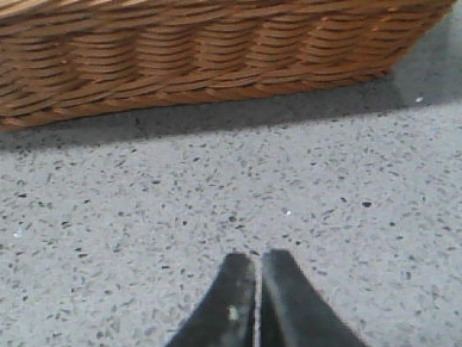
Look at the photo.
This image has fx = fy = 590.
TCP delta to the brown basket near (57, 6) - left 0.056 m / up 0.052 m / forward 0.082 m
